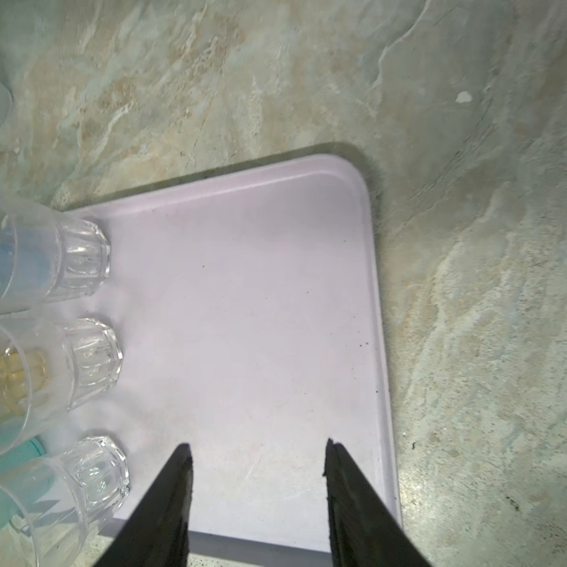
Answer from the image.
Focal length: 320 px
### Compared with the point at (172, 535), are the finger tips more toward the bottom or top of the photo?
top

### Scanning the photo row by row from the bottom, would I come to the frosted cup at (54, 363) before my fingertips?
no

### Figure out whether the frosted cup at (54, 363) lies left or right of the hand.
left

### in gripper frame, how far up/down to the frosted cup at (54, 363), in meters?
down 0.059m

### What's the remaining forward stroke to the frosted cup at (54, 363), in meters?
0.111m

